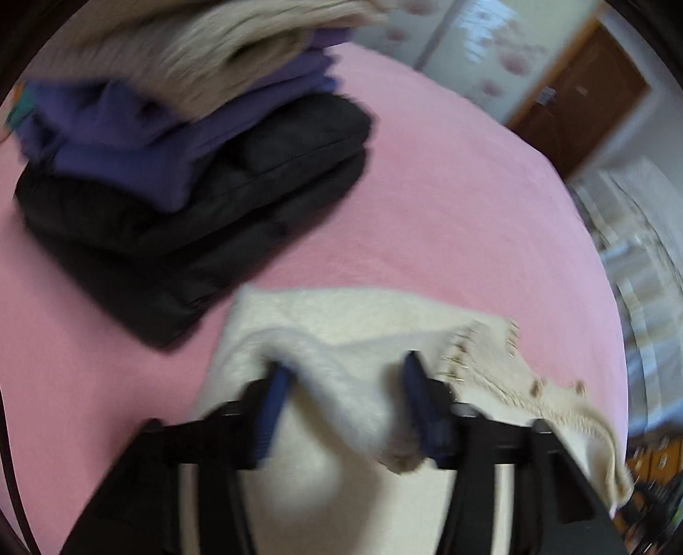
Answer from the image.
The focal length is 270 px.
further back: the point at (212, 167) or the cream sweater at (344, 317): cream sweater at (344, 317)
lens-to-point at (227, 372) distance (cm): 11.8
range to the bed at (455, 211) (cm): 31.8
